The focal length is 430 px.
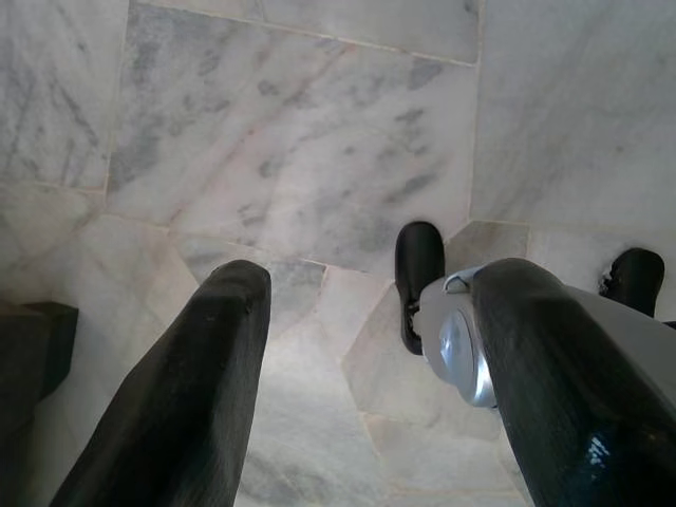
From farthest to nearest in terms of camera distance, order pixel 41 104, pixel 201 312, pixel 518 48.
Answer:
pixel 41 104, pixel 518 48, pixel 201 312

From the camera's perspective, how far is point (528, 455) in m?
0.073

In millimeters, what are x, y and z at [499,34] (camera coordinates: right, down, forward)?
(215, -298, 577)

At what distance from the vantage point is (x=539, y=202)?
1.976 feet

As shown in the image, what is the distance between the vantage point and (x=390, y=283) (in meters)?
0.633

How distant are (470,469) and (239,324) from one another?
703 millimetres

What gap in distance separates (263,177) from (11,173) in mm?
405

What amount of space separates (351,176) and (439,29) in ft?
0.767

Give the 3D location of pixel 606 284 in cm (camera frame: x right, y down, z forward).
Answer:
(37.9, 4.5, 60.5)

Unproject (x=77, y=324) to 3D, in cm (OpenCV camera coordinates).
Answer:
(-43.3, 11.8, 69.9)

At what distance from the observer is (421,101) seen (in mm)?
597

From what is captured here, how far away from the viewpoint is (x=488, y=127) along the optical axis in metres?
0.594

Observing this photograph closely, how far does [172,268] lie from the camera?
0.665 metres

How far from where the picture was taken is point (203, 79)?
62.0 cm

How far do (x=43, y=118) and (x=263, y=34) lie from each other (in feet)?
1.192

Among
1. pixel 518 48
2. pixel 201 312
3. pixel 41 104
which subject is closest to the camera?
pixel 201 312

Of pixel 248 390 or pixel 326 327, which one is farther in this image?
pixel 326 327

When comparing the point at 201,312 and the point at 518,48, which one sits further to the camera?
the point at 518,48

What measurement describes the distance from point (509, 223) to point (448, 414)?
30.1 centimetres

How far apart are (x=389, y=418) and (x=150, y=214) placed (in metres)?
0.484

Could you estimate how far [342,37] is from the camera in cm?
59.4

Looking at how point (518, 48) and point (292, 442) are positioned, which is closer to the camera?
point (518, 48)

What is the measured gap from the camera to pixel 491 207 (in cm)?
60.8
